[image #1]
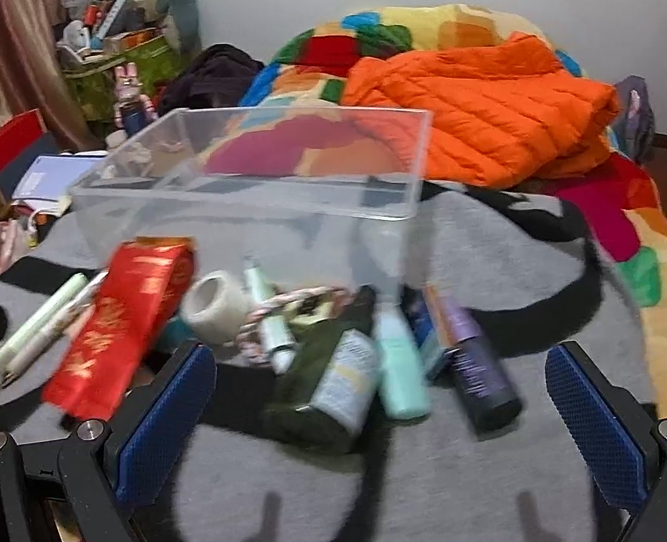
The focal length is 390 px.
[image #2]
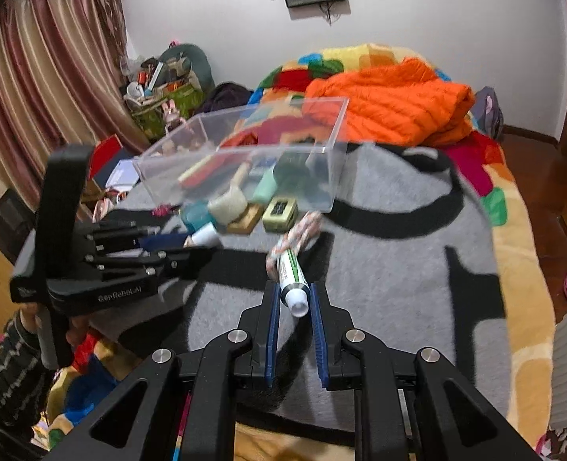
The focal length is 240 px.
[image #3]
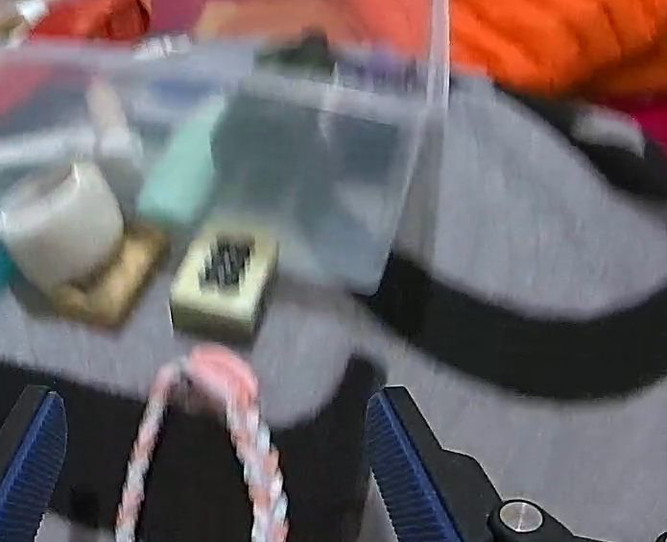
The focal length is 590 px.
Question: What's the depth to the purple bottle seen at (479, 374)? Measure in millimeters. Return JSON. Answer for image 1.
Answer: {"result_mm": 174}

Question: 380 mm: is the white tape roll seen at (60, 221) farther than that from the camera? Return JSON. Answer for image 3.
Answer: {"result": false}

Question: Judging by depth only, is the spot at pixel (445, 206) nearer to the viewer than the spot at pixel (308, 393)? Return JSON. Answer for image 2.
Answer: {"result": false}

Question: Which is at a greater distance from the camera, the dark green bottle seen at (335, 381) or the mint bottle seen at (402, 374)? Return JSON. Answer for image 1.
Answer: {"result": "mint bottle"}

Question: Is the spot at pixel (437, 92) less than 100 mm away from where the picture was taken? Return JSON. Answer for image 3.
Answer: {"result": false}

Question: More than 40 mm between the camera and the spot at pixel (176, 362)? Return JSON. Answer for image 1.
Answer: {"result": true}

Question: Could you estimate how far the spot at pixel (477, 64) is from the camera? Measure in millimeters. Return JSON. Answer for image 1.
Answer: {"result_mm": 582}

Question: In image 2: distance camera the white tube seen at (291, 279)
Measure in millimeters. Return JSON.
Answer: {"result_mm": 119}

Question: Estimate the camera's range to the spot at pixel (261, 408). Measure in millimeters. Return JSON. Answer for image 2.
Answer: {"result_mm": 126}

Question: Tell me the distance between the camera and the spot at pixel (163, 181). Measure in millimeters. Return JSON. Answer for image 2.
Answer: {"result_mm": 285}

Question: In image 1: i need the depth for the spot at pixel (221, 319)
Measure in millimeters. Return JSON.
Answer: {"result_mm": 209}

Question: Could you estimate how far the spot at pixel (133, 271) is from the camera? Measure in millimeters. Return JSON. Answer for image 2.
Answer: {"result_mm": 149}

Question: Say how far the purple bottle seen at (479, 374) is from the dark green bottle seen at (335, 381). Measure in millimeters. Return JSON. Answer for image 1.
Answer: {"result_mm": 70}

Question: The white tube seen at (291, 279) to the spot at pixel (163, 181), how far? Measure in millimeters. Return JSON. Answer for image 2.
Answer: {"result_mm": 245}

